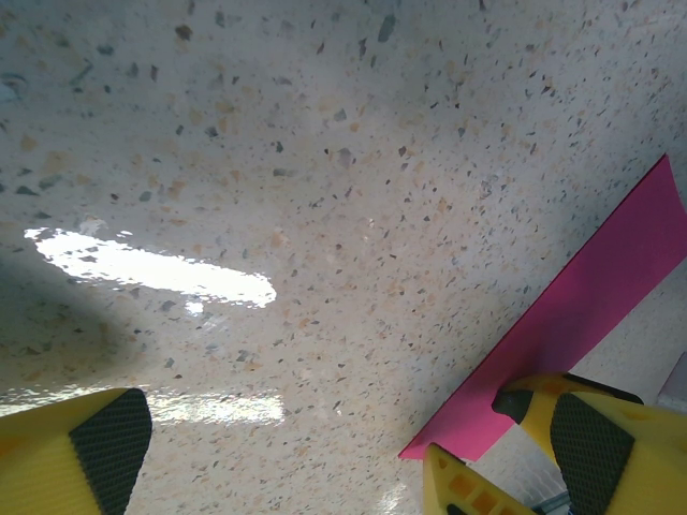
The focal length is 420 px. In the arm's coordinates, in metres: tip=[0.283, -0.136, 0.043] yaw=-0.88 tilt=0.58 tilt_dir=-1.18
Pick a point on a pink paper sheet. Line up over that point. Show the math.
Pink paper sheet: pixel (638, 246)
Where the gripper would land: (283, 316)
Error right in the image ≈ 0.205 m
Error up in the image ≈ -0.049 m (as if seen from straight overhead; perspective puts the point's pixel above the landing spot)
Image right, in the arm's axes = (cos(yaw), sin(yaw)) = (cos(-0.88), sin(-0.88)) = (0.637, -0.771)
Image up, in the arm's axes = (-sin(yaw), cos(yaw)) = (0.771, 0.637)
Move = error right * image right + error up * image up = 0.205 * (0.637, -0.771) + (-0.049) * (0.771, 0.637) = (0.093, -0.189) m
New position = tip + move = (0.283, -0.136) + (0.093, -0.189) = (0.376, -0.325) m
Length of the move = sqrt(0.093^2 + (-0.189)^2) = 0.211 m
Lined up before moving (within 0.02 m)? 0.211 >= 0.02, so no
